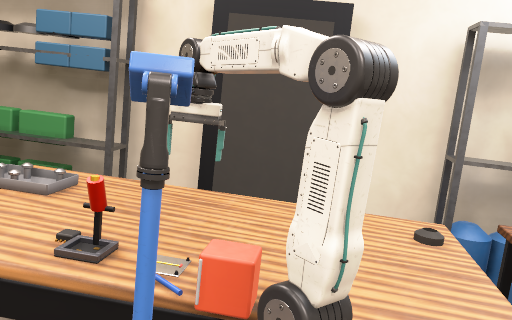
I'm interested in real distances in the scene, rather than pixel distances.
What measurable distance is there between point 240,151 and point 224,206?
1776 mm

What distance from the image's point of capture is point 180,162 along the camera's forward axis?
13.522ft

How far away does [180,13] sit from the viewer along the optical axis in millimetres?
3934

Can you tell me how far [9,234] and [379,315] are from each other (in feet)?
3.856

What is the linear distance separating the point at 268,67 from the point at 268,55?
0.071 ft

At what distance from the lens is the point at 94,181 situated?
141.8 cm

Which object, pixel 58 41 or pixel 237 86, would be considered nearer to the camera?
pixel 237 86

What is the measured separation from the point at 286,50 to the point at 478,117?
3.328 metres

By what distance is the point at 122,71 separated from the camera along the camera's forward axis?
4088 mm

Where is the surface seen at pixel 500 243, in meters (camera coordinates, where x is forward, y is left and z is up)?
(3.385, -1.767, -0.604)

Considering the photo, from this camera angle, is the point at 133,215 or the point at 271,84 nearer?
the point at 133,215

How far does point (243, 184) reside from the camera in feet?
12.905

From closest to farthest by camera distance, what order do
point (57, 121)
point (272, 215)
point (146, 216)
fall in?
point (146, 216)
point (272, 215)
point (57, 121)

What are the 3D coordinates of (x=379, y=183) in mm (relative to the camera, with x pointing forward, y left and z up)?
(3870, -1020, -194)

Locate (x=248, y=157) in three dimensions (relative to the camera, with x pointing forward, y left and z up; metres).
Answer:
(3.894, 0.062, 0.021)

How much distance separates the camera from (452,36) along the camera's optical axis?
3.621 m

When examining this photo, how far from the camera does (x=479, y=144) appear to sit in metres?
3.702

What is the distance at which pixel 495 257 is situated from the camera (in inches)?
134.56

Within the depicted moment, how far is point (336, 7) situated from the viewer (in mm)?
3613

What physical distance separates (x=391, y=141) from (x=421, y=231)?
196.8cm

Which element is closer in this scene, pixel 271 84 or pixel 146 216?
pixel 146 216

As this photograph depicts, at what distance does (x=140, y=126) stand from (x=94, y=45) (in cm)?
80.8

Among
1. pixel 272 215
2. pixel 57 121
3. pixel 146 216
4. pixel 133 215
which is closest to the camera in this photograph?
pixel 146 216
